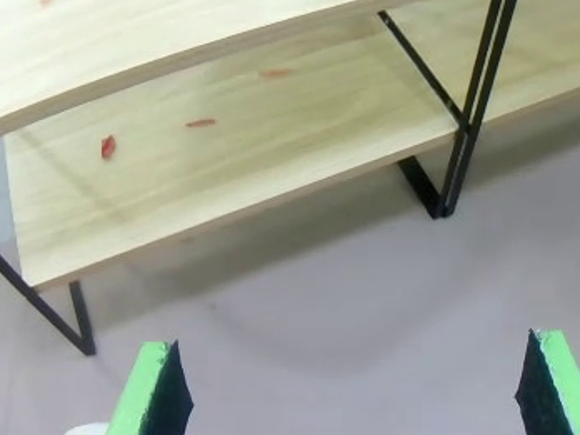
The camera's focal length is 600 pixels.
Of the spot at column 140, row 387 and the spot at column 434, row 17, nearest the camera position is the spot at column 140, row 387.
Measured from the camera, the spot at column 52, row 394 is fifty-nine centimetres away.
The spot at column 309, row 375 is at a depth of fifty-eight centimetres.
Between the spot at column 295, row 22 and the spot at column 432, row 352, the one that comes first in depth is the spot at column 295, row 22.
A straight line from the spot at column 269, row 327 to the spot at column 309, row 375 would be seven centimetres long.
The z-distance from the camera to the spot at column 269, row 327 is sixty-one centimetres.
